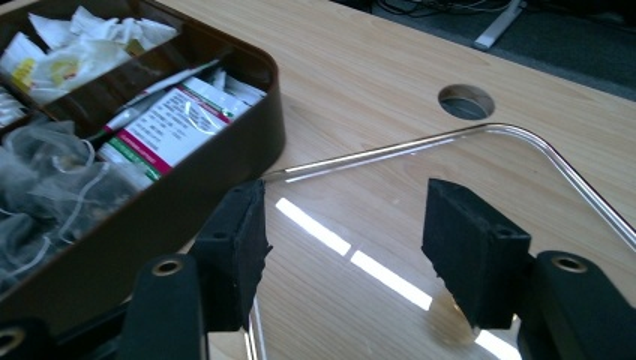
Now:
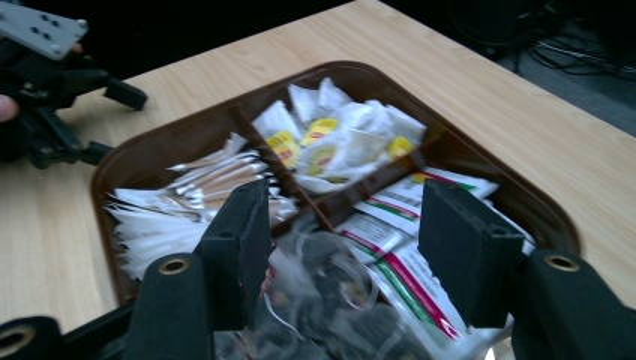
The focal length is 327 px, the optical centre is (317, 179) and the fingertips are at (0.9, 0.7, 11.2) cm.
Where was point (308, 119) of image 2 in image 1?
[57, 45]
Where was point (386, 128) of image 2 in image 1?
[136, 36]
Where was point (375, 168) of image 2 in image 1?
[113, 68]
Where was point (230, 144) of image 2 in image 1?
out of view
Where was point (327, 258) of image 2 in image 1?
[43, 143]
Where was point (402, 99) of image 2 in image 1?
[155, 11]
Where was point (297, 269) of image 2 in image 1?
[12, 161]
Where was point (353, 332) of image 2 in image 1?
[59, 190]
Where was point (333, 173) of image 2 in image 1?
[74, 82]
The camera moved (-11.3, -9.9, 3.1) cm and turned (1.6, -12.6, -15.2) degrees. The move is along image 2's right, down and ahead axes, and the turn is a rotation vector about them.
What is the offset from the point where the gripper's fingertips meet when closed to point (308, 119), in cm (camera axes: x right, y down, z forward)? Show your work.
Same point in image 1: (57, 45)
Lens distortion: small
With the camera's turn undone = (57, 45) rotated by (-1.6, 12.6, 15.2) degrees = (195, 24)
Parallax in x = 195 - 308 = -113 px
Pixels from centre = 195 - 317 = -122 px
Depth = (focal length * move right - pixels from centre * move ahead) / parallax = (327 * (-11.3) - (-122) * 3.1) / (-113) = (-3695.1 - (-378.2)) / (-113) = -3316.9 / (-113) = 29.4 cm
Right of the camera = (x - centre x) * depth / focal length = (308 - 317) * 29.4 / 327 = -0.8 cm
Down from the camera = (y - centre y) * depth / focal length = (119 - 179) * 29.4 / 327 = -5.4 cm
Offset = (right, down, depth) - fingertips = (-0.8, -5.4, 29.4) - (0.9, 0.7, 11.2) = (-1.7, -6.1, 18.2) cm
Would closing now pinch that exact spot? no
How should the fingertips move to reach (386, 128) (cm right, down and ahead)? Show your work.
Same point in image 1: (136, 36)
Lens distortion: small
With the camera's turn undone = (136, 36) rotated by (-1.6, 12.6, 15.2) degrees = (259, 28)
Parallax in x = 259 - 386 = -127 px
Pixels from centre = 259 - 317 = -58 px
Depth = (focal length * move right - pixels from centre * move ahead) / parallax = (327 * (-11.3) - (-58) * 3.1) / (-127) = (-3695.1 - (-179.8)) / (-127) = -3515.3 / (-127) = 27.7 cm
Right of the camera = (x - centre x) * depth / focal length = (386 - 317) * 27.7 / 327 = 5.8 cm
Down from the camera = (y - centre y) * depth / focal length = (128 - 179) * 27.7 / 327 = -4.3 cm
Offset = (right, down, depth) - fingertips = (5.8, -4.3, 27.7) - (0.9, 0.7, 11.2) = (4.9, -5.0, 16.5) cm
Would closing now pinch that exact spot? no
